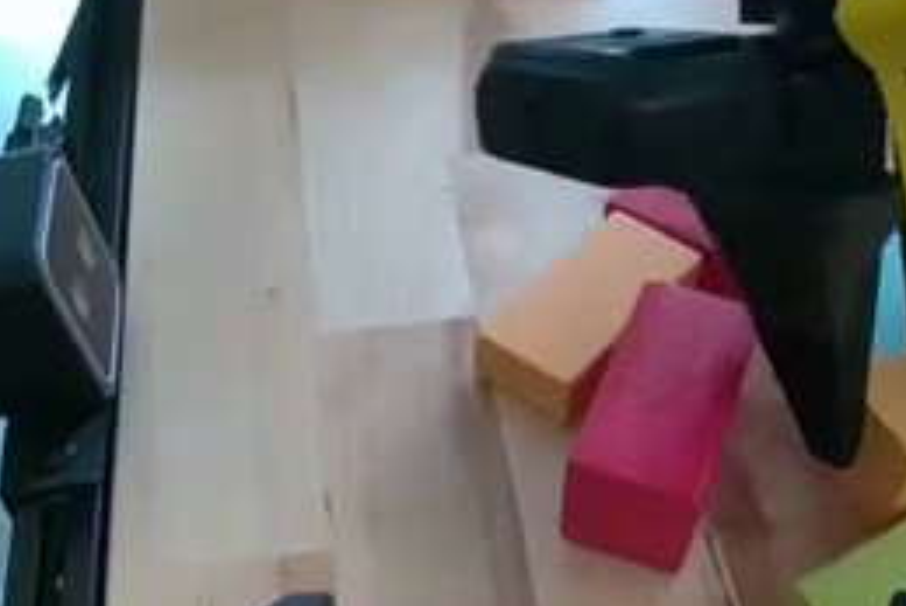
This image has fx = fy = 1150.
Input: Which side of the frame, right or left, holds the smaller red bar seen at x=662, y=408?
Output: right
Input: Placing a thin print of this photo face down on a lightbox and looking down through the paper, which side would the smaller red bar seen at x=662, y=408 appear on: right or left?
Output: left
